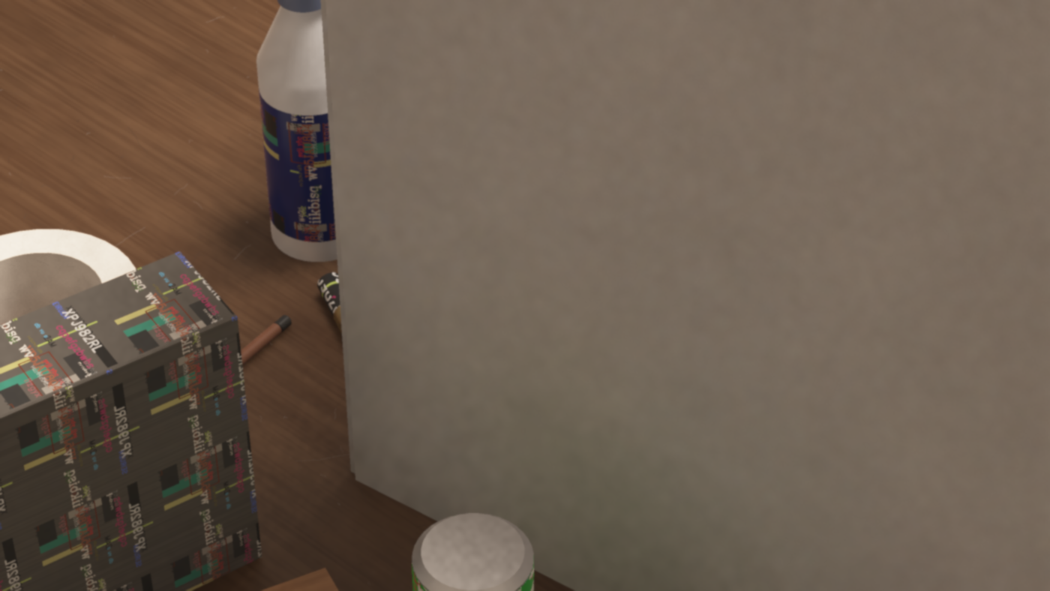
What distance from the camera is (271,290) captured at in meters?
1.386

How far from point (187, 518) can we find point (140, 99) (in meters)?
0.417

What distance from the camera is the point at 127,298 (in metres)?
1.132

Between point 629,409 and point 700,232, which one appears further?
point 629,409

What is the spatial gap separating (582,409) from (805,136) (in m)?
0.227

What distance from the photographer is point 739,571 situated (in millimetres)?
1133

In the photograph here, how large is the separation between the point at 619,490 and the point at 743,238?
0.190 meters

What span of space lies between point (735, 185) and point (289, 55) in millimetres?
399

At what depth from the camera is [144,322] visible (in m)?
1.119

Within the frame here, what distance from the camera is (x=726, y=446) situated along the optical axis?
1.088 meters

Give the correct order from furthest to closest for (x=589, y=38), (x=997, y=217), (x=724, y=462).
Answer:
(x=724, y=462) → (x=589, y=38) → (x=997, y=217)

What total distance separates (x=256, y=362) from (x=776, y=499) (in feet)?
1.202

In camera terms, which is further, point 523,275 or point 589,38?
point 523,275

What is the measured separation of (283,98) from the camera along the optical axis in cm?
133.0

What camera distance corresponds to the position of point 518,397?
1154 millimetres

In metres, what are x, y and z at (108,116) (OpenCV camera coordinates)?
(-0.258, -0.111, 1.508)

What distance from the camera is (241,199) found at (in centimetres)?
144.7

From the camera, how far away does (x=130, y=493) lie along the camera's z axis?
1.150m

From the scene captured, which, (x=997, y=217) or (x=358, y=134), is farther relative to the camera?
(x=358, y=134)

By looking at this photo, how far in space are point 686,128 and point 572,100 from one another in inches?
2.20

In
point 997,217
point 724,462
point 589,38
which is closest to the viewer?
point 997,217

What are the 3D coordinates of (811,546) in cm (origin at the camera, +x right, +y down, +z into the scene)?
(12.8, 11.3, 109.3)

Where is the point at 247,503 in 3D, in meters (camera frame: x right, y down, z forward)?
(-0.137, 0.103, 1.202)
